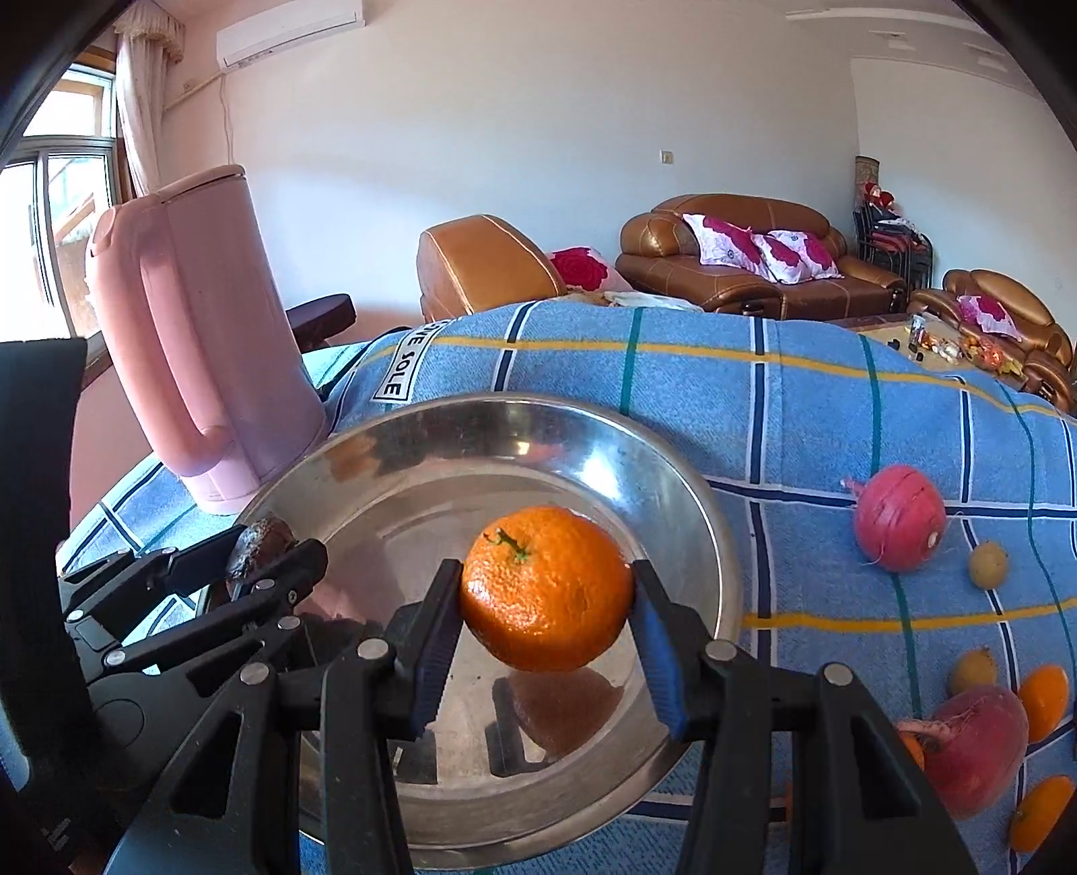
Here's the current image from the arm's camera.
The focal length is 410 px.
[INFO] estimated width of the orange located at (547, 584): 44 mm
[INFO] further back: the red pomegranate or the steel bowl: the steel bowl
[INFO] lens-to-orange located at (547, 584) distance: 95 mm
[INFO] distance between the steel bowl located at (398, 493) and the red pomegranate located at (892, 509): 258 mm
